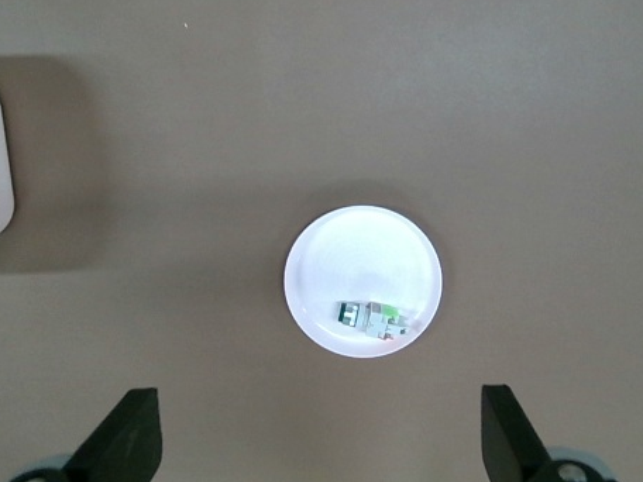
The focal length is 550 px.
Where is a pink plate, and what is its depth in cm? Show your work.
Pixel: (326, 267)
Edge pixels: (284, 281), (442, 281)
Size in the image = 442 - 284 = 158 px
Real size ≈ 18.6 cm
Distance = focal length · real size / size in the image = 550 · 18.6 / 158 = 64.7 cm
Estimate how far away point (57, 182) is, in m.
0.65
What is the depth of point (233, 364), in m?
0.68
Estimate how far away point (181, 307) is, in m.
0.67
